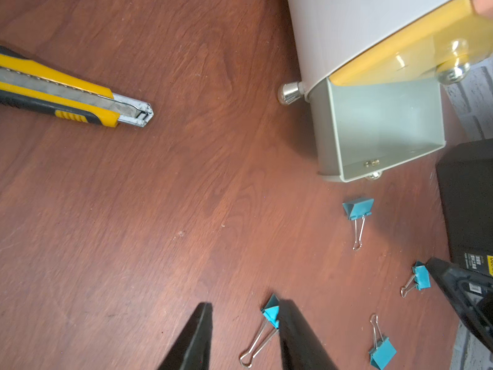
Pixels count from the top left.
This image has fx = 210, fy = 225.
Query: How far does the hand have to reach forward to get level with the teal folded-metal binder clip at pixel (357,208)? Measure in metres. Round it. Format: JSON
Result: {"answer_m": 0.22}
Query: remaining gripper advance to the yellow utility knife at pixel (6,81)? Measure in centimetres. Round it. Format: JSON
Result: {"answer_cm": 9}
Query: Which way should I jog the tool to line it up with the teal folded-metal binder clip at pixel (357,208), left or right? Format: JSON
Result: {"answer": "right"}
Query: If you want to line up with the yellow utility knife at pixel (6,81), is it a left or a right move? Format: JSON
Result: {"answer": "left"}
